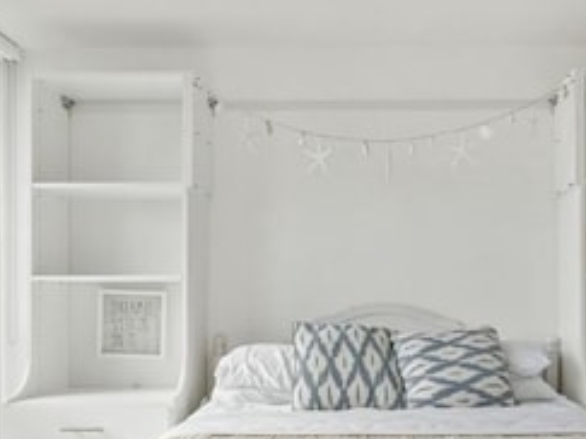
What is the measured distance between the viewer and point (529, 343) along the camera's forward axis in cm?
319

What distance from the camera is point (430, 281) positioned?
345 centimetres

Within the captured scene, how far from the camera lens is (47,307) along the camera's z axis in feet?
11.2

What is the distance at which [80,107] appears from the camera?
371cm

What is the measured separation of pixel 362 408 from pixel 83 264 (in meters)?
1.58

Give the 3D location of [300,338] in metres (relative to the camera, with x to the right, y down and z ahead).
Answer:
(0.03, 0.46, 2.97)

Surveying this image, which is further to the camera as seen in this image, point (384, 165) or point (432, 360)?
point (384, 165)

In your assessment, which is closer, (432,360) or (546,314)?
(432,360)

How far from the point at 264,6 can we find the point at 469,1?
77 cm

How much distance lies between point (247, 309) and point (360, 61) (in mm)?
1203

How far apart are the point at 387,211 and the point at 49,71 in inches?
61.0

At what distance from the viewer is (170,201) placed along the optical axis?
3.63 metres

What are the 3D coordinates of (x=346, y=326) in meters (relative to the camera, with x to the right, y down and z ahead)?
(0.21, 0.42, 3.00)

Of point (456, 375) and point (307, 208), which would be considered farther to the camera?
point (307, 208)

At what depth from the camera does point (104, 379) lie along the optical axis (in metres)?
3.58

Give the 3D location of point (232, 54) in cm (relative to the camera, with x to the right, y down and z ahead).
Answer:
(-25, -72, 364)

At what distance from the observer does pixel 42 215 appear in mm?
3411

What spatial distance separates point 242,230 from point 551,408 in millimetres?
1576

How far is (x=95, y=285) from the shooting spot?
364cm

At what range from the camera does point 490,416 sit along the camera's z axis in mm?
2500

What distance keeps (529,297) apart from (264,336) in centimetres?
119
